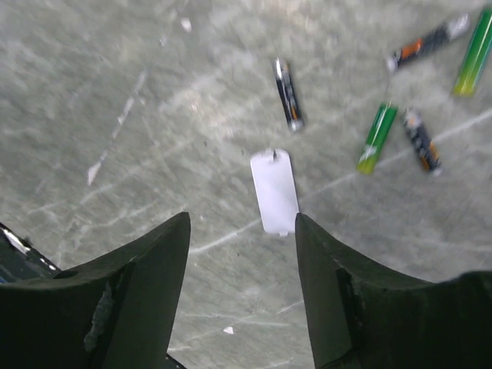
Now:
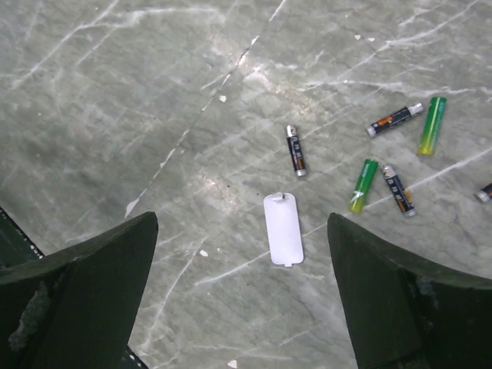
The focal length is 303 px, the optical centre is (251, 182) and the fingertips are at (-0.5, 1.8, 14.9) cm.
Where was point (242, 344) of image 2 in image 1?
[237, 312]
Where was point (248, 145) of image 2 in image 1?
[226, 90]
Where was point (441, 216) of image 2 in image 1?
[474, 173]
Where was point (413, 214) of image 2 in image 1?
[439, 171]
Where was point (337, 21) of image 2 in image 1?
out of view
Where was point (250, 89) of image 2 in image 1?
[222, 8]
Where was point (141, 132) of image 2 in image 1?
[87, 78]
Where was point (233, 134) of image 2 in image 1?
[205, 76]
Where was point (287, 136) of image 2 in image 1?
[276, 75]
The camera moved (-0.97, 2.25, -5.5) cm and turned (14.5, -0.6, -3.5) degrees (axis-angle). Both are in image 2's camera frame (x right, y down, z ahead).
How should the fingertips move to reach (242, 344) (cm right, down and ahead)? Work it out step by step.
In image 1: (237, 312)
Lens distortion: small
With the camera's turn undone = (237, 312) rotated by (-14.5, 0.6, 3.5) degrees = (226, 415)
Shift in y = 415 - 344 = 71 px
Pixels from centre = 415 - 182 = 233 px
Depth = (focal length * move down - pixels from centre * move ahead) / shift = (303 * 2.25 - 233 * (-5.5)) / 71 = (681.75 - (-1281.5)) / 71 = 1963.25 / 71 = 27.7 cm
Right of the camera = (x - centre x) * depth / focal length = (242 - 251) * 27.7 / 303 = -0.8 cm
Down from the camera = (y - centre y) * depth / focal length = (344 - 182) * 27.7 / 303 = 14.8 cm
Offset = (right, down, depth) - fingertips = (-0.8, 14.8, 27.7) - (-0.5, 1.8, 14.9) = (-0.3, 13.0, 12.8) cm
If I closed now, would that point be between the fingertips? no
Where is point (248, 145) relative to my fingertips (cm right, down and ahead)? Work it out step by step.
In image 1: (226, 90)
Lens distortion: small
With the camera's turn undone = (226, 90) rotated by (-14.5, 0.6, 3.5) degrees = (233, 168)
Shift in y = 168 - 145 = 23 px
Pixels from centre = 168 - 182 = -14 px
Depth = (focal length * move down - pixels from centre * move ahead) / shift = (303 * 2.25 - (-14) * (-5.5)) / 23 = (681.75 - 77) / 23 = 604.75 / 23 = 26.3 cm
Right of the camera = (x - centre x) * depth / focal length = (248 - 251) * 26.3 / 303 = -0.3 cm
Down from the camera = (y - centre y) * depth / focal length = (145 - 182) * 26.3 / 303 = -3.2 cm
Offset = (right, down, depth) - fingertips = (-0.3, -3.2, 26.3) - (-0.5, 1.8, 14.9) = (0.2, -5.0, 11.4) cm
If I closed now, would that point be between the fingertips? no
